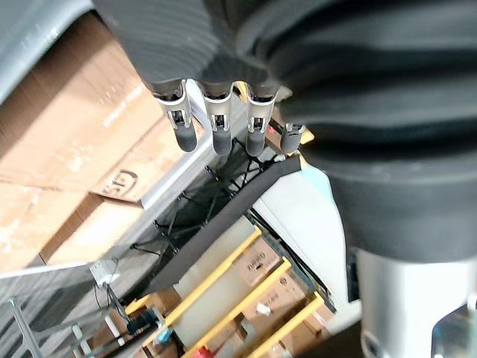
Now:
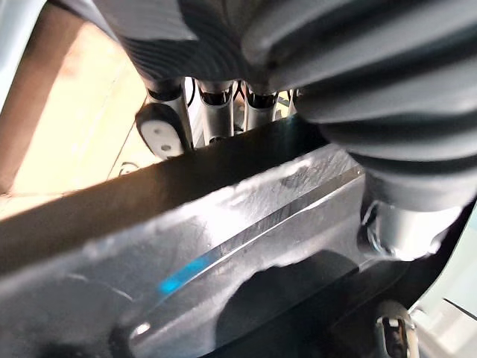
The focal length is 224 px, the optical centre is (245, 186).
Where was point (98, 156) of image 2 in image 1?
[87, 172]
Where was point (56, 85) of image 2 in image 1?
[59, 100]
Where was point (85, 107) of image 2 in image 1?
[86, 125]
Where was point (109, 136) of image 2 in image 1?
[105, 155]
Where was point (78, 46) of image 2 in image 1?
[94, 69]
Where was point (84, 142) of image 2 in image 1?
[75, 157]
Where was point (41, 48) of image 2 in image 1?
[56, 62]
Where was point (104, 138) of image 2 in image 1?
[100, 156]
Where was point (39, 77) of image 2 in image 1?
[44, 89]
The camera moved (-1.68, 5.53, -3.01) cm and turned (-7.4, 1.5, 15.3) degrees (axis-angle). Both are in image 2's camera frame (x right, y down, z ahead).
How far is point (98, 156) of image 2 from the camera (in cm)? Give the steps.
Match in image 1: (87, 172)
Lens distortion: small
Corrected for the turn = (87, 172) rotated by (7.4, -1.5, -15.3) degrees = (75, 187)
Parallax in y = 187 - 156 = 31 px
Pixels from centre = 187 - 186 = 1 px
Depth = (focal length · move down - pixels from centre · move ahead) / parallax = (224 · 5.53 - 1 · (-3.01)) / 31 = (1238.72 - (-3.01)) / 31 = 1241.73 / 31 = 40.1 cm
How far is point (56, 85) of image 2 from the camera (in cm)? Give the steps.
Match in image 1: (59, 100)
Lens distortion: small
Corrected for the turn = (59, 100) rotated by (7.4, -1.5, -15.3) degrees = (19, 121)
Parallax in x = 19 - 56 = -37 px
Pixels from centre = 19 - 245 = -226 px
Depth = (focal length · move right - pixels from centre · move ahead) / parallax = (224 · (-1.68) - (-226) · (-3.01)) / (-37) = (-376.32 - 680.26) / (-37) = -1056.58 / (-37) = 28.6 cm
